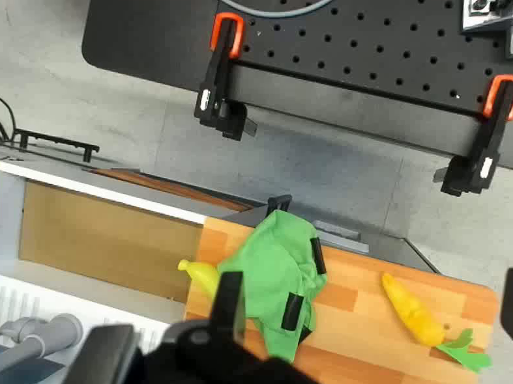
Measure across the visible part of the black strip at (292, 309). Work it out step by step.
True size ~ 4.5 cm
Edges: (287, 329), (296, 295)
Size in pixels = sqrt((296 - 287)**2 + (329 - 295)**2) = 35 px
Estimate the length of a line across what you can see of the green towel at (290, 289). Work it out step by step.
True size ~ 14.7 cm
Edges: (254, 229), (314, 328)
Size in pixels = sqrt((314 - 254)**2 + (328 - 229)**2) = 116 px
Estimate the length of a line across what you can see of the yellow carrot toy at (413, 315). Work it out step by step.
True size ~ 10.3 cm
Edges: (381, 279), (439, 344)
Size in pixels = sqrt((439 - 381)**2 + (344 - 279)**2) = 87 px
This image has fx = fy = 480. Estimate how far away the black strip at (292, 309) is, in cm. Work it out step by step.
Depth = focal length * true size / size in pixels = 480 * 4.5 / 35 = 61.7 cm
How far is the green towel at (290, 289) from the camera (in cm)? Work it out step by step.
Depth = focal length * true size / size in pixels = 480 * 14.7 / 116 = 60.8 cm
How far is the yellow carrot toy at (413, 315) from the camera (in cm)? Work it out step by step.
Depth = focal length * true size / size in pixels = 480 * 10.3 / 87 = 56.8 cm
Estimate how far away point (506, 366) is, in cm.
114.5
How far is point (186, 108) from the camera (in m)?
1.233
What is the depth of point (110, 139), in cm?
127.8
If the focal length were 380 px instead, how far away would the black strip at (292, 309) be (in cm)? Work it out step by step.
Depth = focal length * true size / size in pixels = 380 * 4.5 / 35 = 48.9 cm
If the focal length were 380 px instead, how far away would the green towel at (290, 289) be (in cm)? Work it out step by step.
Depth = focal length * true size / size in pixels = 380 * 14.7 / 116 = 48.2 cm
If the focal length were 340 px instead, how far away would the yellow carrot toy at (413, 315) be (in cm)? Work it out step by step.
Depth = focal length * true size / size in pixels = 340 * 10.3 / 87 = 40.3 cm
